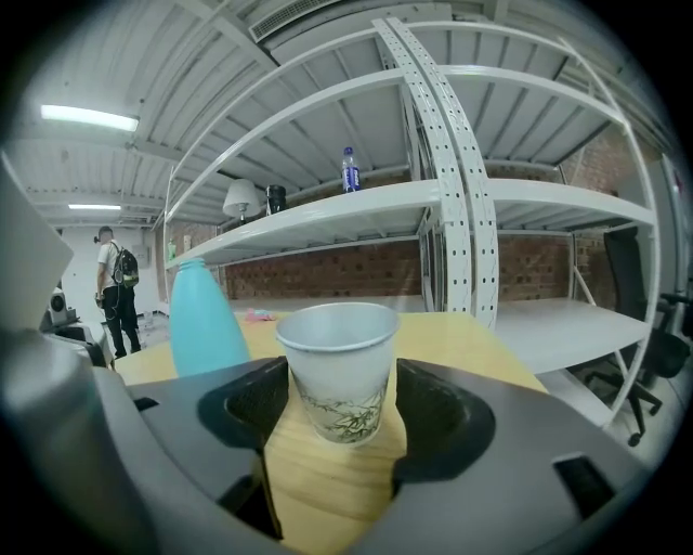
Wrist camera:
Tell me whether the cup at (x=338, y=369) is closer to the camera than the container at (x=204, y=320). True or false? True.
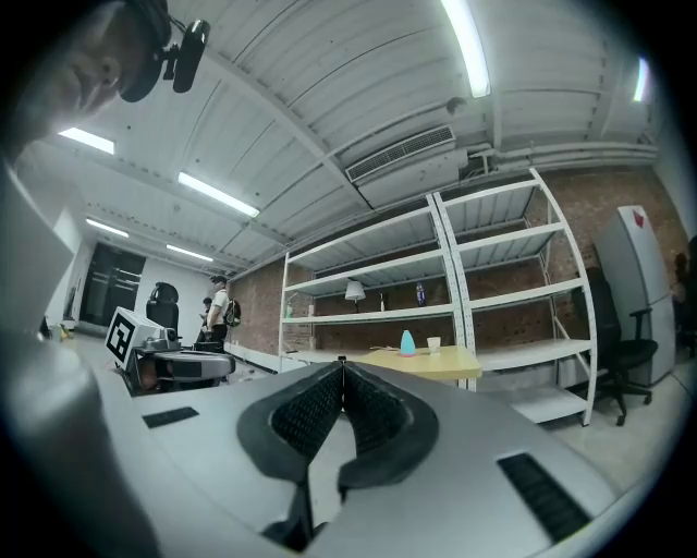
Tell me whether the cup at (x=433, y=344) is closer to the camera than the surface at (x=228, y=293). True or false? True.
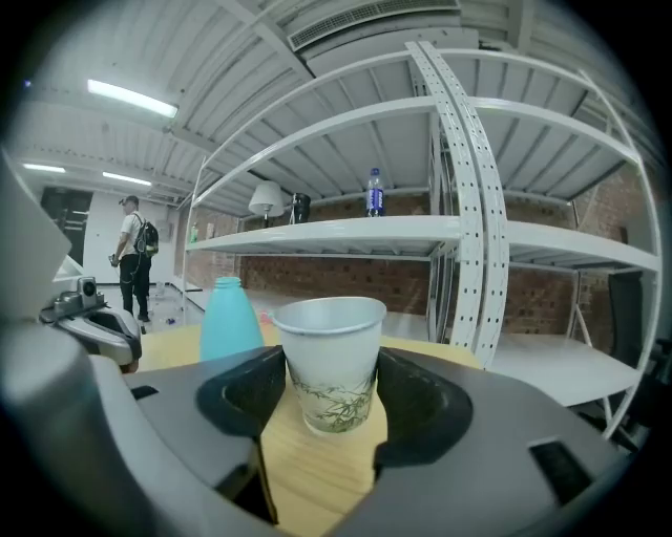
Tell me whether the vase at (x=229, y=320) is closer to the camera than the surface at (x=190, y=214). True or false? True.
